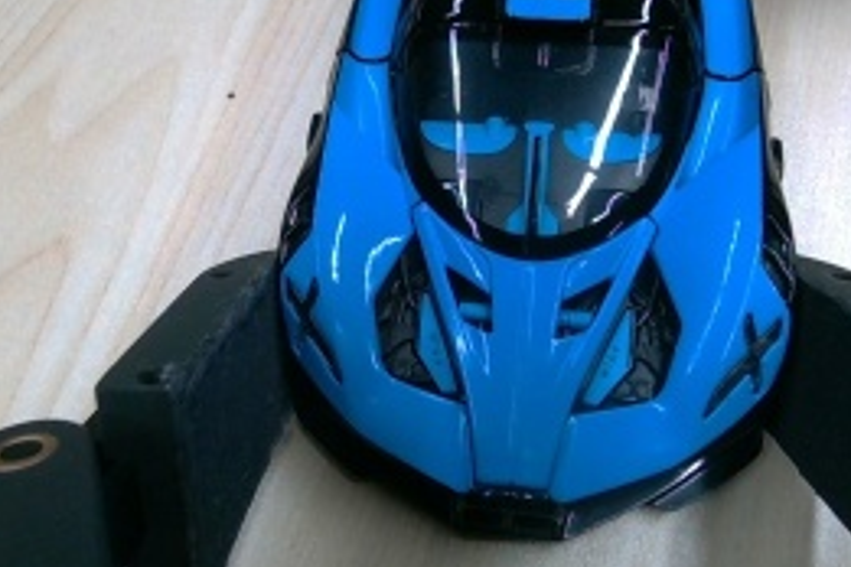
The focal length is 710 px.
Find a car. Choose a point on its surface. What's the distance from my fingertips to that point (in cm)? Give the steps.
Where the fingertips would meet: pixel (520, 298), depth ≈ 11.4 cm
Car: pixel (539, 259), depth ≈ 8.2 cm
Ahead = object depth − fingertip depth = 8.2 − 11.4 = -3.2 cm
Right of the fingertips ≈ 0.0 cm
Down from the fingertips ≈ -0.7 cm
Total distance = √(ahead² + right² + down²) = √((-3.2)² + 0.0² + (-0.7)²) = 3.3 cm
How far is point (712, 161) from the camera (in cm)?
8.5
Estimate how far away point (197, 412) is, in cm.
6.4
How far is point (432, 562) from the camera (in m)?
0.098
